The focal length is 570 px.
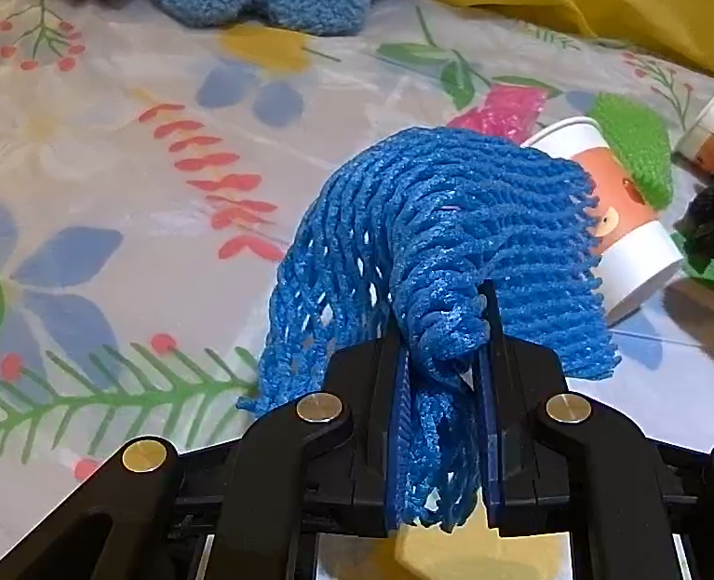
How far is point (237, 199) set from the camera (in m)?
0.259

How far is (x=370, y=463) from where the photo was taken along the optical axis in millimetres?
76

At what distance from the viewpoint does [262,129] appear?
29.8 cm

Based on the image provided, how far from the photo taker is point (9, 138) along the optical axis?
0.244 meters

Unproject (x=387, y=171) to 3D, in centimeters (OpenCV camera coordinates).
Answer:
(0.7, -2.6, 12.3)

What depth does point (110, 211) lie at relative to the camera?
23.6cm

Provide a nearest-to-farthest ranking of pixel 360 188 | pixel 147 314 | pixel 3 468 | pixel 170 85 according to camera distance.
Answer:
pixel 360 188, pixel 3 468, pixel 147 314, pixel 170 85

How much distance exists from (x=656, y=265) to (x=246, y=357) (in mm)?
165

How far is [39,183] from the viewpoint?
0.234 metres

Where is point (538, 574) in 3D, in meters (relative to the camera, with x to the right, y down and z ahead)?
(0.056, 0.100, 0.168)

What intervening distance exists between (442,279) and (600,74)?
40.9 centimetres

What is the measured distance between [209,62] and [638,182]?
269mm

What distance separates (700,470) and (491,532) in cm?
12.4

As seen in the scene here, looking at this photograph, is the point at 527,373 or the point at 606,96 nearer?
the point at 527,373

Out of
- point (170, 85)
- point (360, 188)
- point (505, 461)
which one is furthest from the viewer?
point (170, 85)

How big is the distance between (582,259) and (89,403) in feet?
0.526

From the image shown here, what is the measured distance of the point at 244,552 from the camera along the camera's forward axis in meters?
0.058

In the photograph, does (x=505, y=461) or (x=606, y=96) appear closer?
(x=505, y=461)

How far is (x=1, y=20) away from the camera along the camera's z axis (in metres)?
0.285

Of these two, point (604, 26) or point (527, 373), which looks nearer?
point (527, 373)

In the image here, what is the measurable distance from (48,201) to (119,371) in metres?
0.095

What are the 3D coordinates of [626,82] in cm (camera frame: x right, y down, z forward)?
(22.9, -17.1, 42.0)

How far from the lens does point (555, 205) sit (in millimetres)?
133
